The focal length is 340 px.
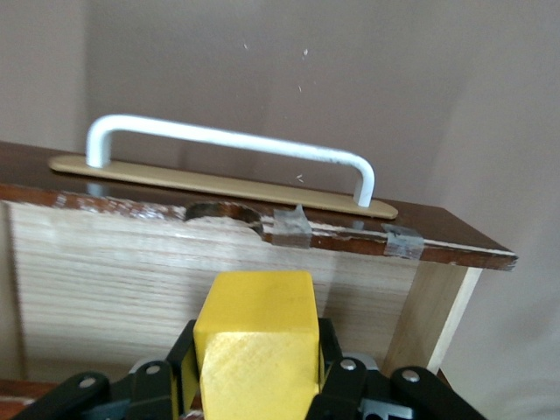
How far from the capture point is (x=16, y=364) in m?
0.261

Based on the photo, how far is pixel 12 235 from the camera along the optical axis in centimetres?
23.0

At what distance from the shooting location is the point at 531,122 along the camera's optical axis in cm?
34.9

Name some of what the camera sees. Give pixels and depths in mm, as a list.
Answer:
- yellow block [256, 341]: 132 mm
- handle [233, 144]: 190 mm

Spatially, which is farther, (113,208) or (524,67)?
(524,67)

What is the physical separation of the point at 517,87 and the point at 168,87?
341 millimetres

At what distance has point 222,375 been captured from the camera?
0.447ft

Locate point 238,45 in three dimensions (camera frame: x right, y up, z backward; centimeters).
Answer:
(-3.9, 15.0, -30.3)

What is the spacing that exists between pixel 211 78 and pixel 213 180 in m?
0.153

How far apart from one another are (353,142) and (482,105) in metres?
0.134

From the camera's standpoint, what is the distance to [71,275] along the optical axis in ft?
0.799

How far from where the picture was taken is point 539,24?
31.3 centimetres

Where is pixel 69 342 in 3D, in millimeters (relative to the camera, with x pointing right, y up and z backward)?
(-168, -104, -265)

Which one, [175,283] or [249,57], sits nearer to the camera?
[175,283]

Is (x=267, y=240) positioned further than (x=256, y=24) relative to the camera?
No

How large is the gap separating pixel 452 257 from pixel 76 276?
250 millimetres

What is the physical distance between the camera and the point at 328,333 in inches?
5.50

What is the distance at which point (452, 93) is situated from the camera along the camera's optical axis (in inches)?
13.08
